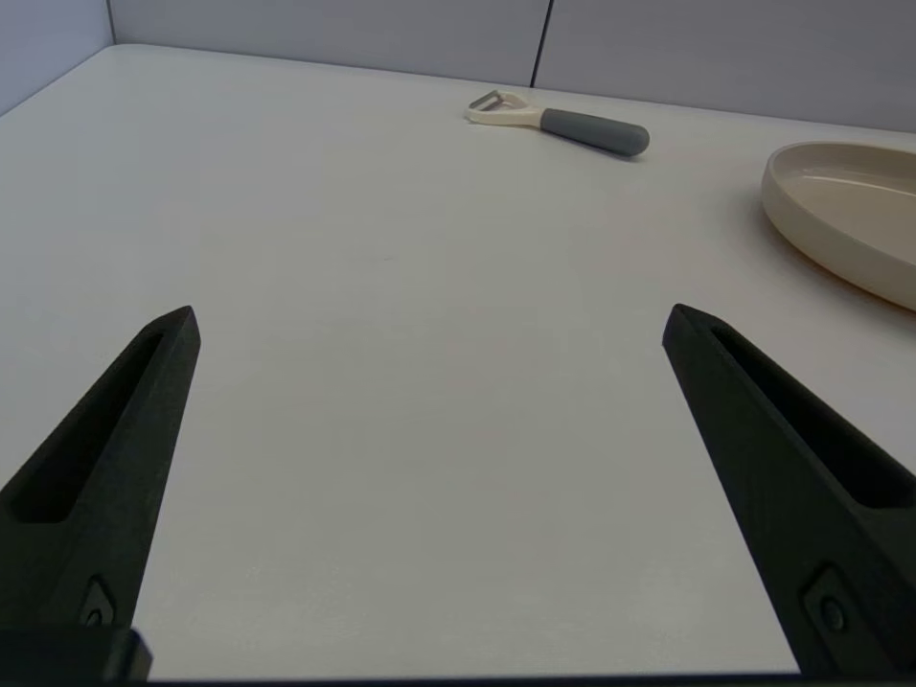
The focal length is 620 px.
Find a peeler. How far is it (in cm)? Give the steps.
Position in the image: (501, 108)
Edge pixels: (472, 102), (648, 142)
Apparent size = √((648 - 472)² + (142 - 102)²) = 180 px
Actual size ≈ 14.9 cm
Distance = focal length · actual size / apparent size = 620 · 14.9 / 180 = 51.3 cm
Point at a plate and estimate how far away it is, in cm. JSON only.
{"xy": [884, 212], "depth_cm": 43.2}
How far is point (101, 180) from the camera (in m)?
0.379
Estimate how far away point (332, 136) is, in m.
0.464
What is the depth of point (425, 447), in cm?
23.9
